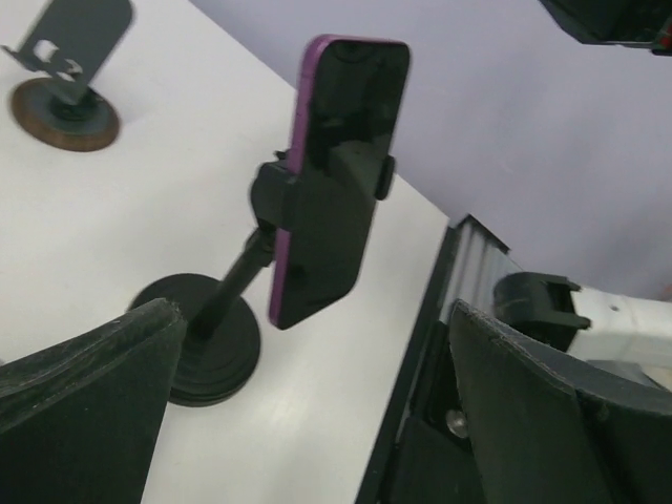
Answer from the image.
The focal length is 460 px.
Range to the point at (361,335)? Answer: It's roughly 47.8 centimetres from the lens.
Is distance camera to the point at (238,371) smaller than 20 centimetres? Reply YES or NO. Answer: NO
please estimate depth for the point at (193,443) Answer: Close to 32.4 centimetres.
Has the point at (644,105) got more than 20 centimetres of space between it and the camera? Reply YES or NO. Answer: YES
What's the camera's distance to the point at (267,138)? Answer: I'd say 59.1 centimetres.
